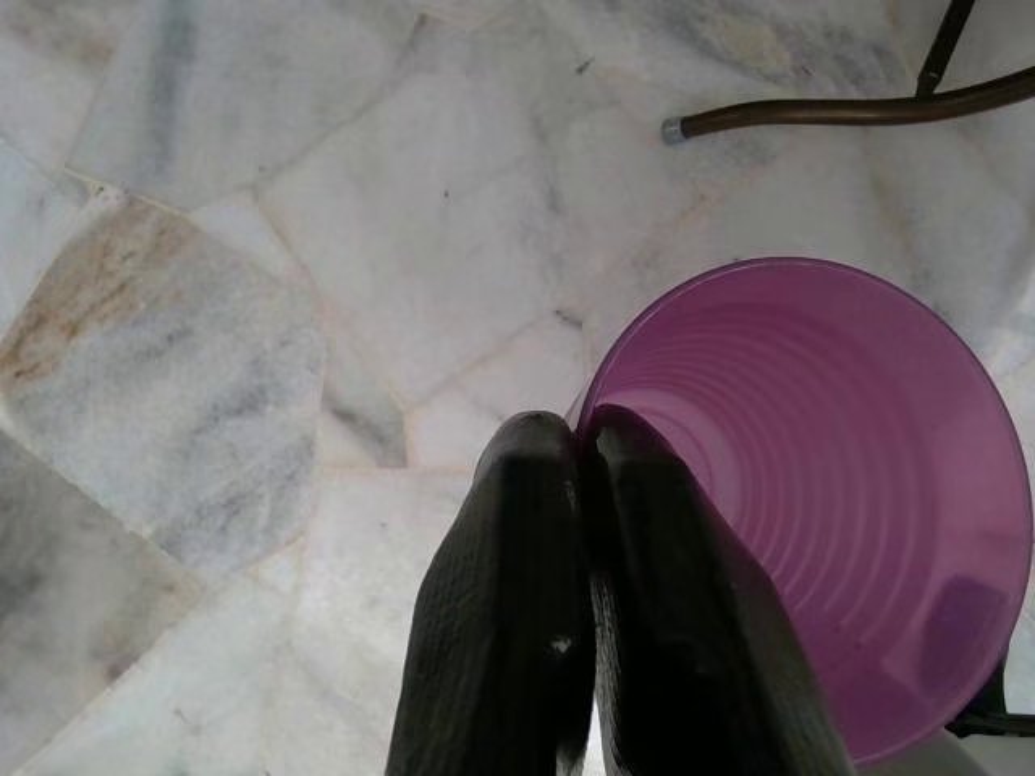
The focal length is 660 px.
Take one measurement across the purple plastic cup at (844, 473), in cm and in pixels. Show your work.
Physical size ≈ 7.1 cm
Edge pixels: (685, 283), (998, 658)
Apparent size = √((998 - 685)² + (658 - 283)²) = 488 px
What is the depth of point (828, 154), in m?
0.690
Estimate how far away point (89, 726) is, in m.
0.695
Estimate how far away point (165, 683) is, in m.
0.690
